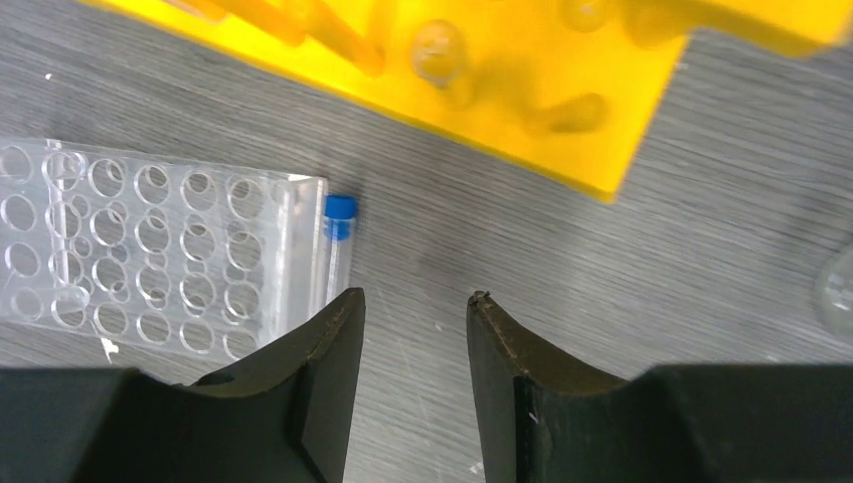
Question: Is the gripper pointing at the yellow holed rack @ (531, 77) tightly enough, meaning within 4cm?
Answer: no

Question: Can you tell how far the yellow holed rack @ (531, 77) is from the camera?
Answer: In this image, the depth of the yellow holed rack @ (531, 77) is roughly 15.1cm.

